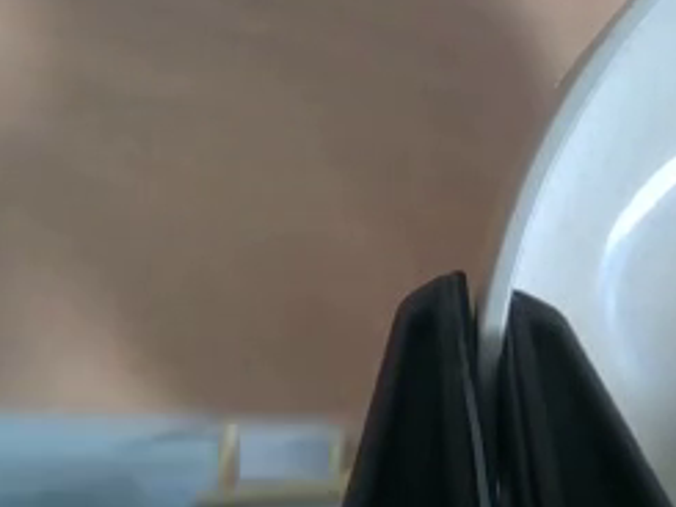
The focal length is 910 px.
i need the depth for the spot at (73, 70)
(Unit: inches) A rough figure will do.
around 6 inches

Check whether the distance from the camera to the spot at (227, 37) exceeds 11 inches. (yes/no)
no

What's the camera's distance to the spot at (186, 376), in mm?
around 140 millimeters

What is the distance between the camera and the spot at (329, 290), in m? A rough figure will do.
around 0.16 meters

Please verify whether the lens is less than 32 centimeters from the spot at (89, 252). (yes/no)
yes

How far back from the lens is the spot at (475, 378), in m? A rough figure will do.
around 0.10 meters

